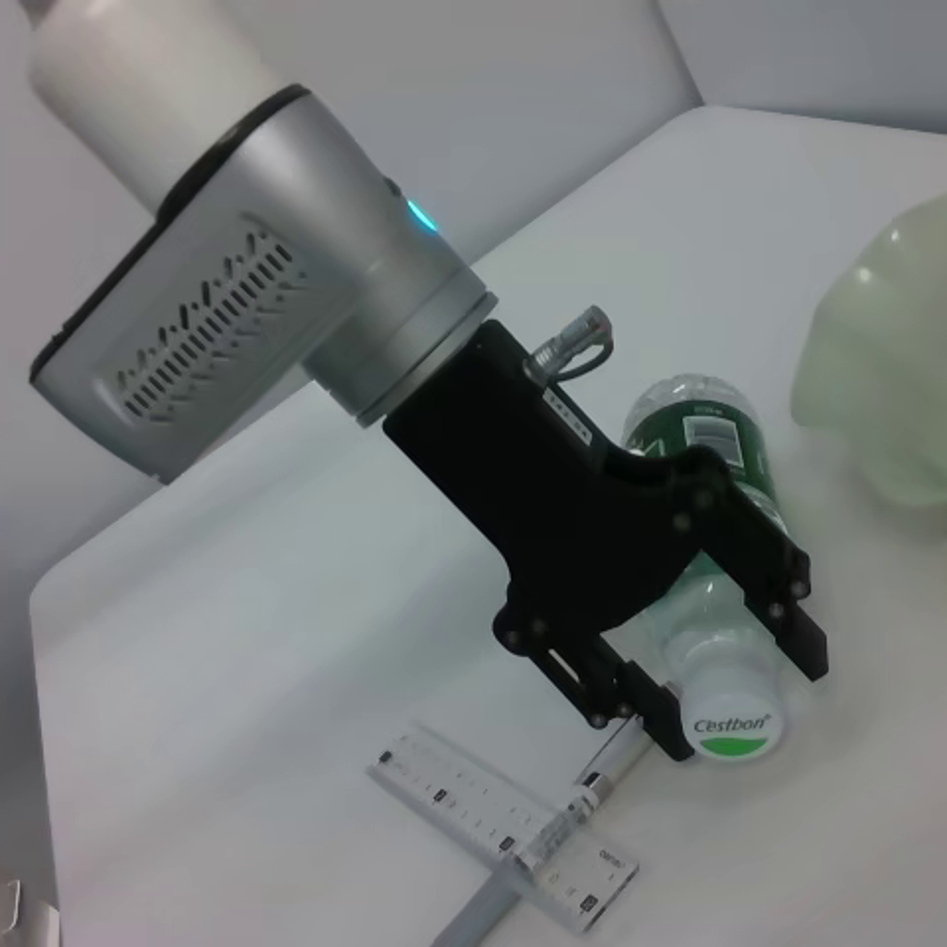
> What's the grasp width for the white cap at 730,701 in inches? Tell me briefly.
Maybe 1.3 in.
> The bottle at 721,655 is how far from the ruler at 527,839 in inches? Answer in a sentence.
It comes to 3.7 in.
